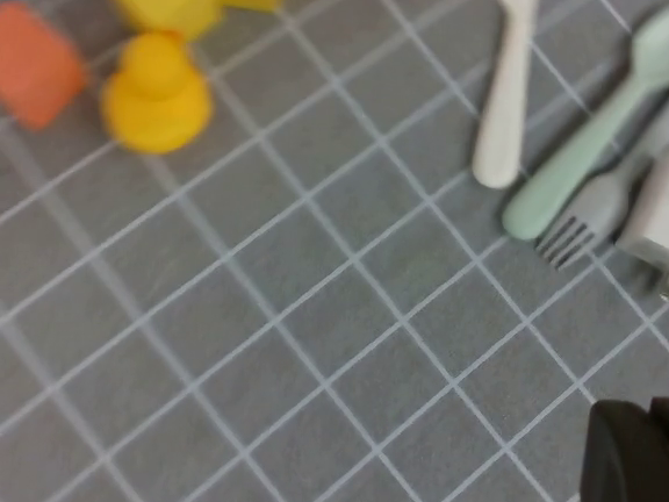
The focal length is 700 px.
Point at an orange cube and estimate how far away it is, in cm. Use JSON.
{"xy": [42, 74], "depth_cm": 33.9}
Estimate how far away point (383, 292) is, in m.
0.36
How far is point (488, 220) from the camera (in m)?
0.37
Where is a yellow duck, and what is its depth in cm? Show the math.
Position in the image: (156, 98)
Endpoints: (106, 122), (197, 69)
Size in the image = sqrt((197 - 106)**2 + (122 - 69)**2) = 105 px
Actual size ~ 5.2 cm
Depth = focal length * actual size / size in the image = 700 * 5.2 / 105 = 34.7 cm
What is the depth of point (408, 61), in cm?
38.7
